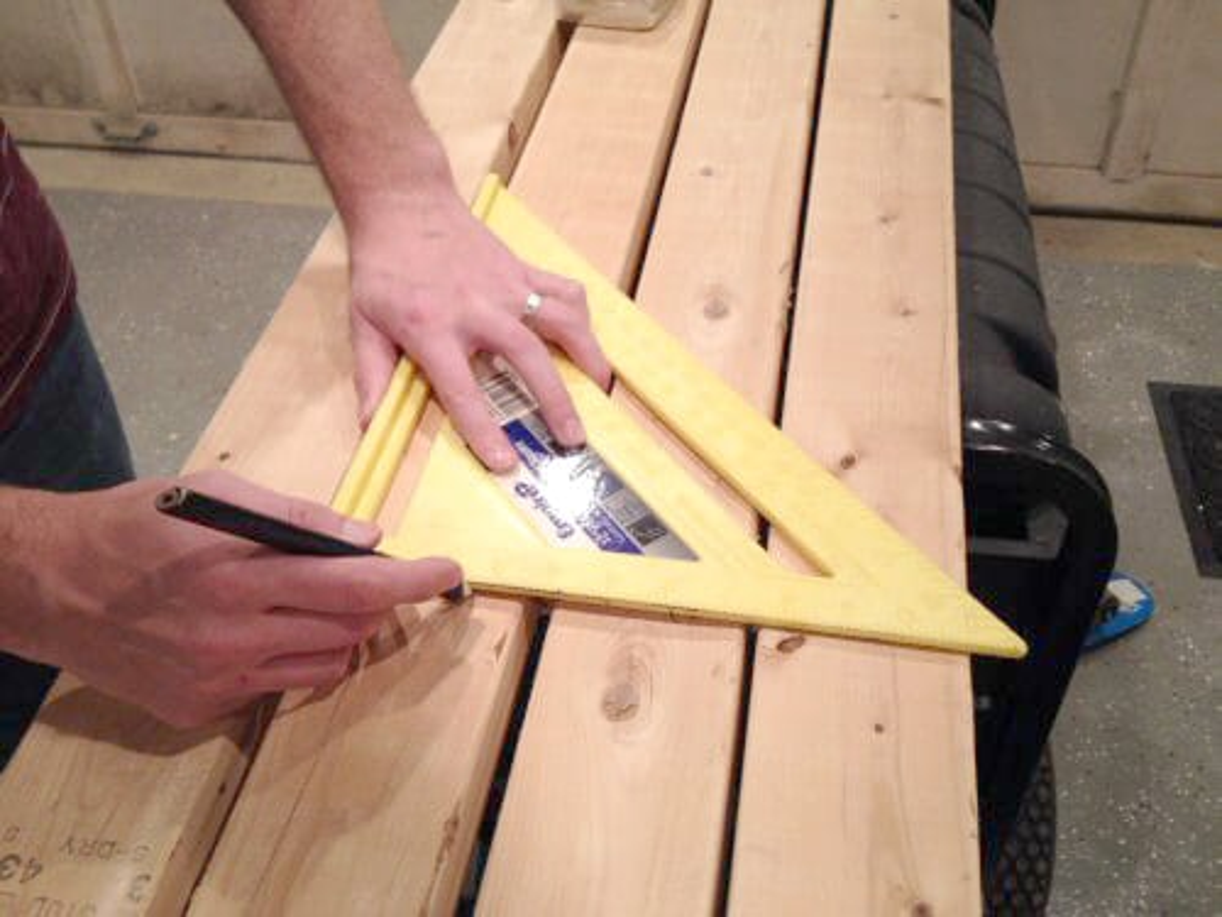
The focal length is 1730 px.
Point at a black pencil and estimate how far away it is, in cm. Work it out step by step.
Pixel: (265, 529)
Edge pixels: (157, 495), (465, 590)
Apparent size = √((465 − 157)² + (590 − 495)²) = 322 px
Real size ≈ 14.0 cm
Distance = focal length × real size ÷ apparent size = 1730 × 14.0 ÷ 322 = 75.2 cm
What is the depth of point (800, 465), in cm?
90.6
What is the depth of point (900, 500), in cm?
89.5
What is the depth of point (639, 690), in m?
0.824
